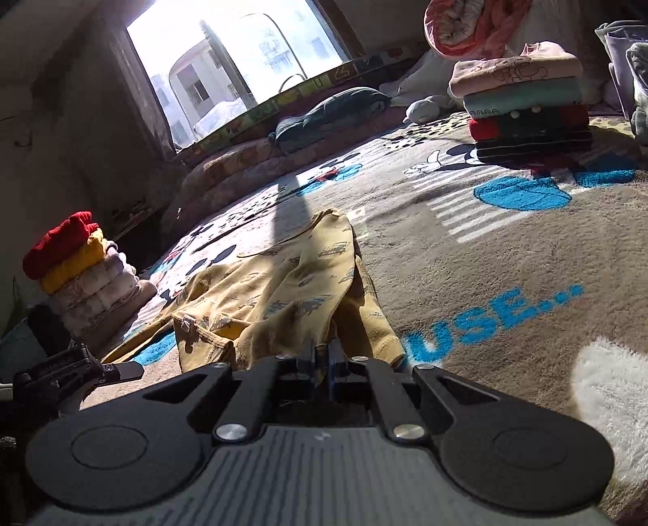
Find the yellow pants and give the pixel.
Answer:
(284, 291)

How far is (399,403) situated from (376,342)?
118mm

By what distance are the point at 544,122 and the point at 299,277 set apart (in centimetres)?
38.5

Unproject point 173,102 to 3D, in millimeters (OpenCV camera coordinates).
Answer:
(-959, -1116, 1579)

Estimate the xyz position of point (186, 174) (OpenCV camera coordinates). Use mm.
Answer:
(-857, -628, 1734)

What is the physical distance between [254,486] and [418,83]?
1.37 meters

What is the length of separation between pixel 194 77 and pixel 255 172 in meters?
0.99

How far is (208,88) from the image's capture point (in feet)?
5.21

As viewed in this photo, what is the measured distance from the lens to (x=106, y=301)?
53.7 cm

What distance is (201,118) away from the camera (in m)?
1.68

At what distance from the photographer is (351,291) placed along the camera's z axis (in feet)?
0.81

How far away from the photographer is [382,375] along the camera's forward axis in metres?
0.09

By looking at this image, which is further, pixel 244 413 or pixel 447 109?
pixel 447 109

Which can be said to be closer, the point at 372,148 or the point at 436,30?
the point at 436,30

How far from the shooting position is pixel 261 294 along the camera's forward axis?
324 millimetres

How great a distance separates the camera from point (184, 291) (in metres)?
0.45

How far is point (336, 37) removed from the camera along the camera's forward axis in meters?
1.40

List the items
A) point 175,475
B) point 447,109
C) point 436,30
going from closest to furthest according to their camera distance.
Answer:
1. point 175,475
2. point 436,30
3. point 447,109

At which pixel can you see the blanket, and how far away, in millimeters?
(506, 263), 191 millimeters
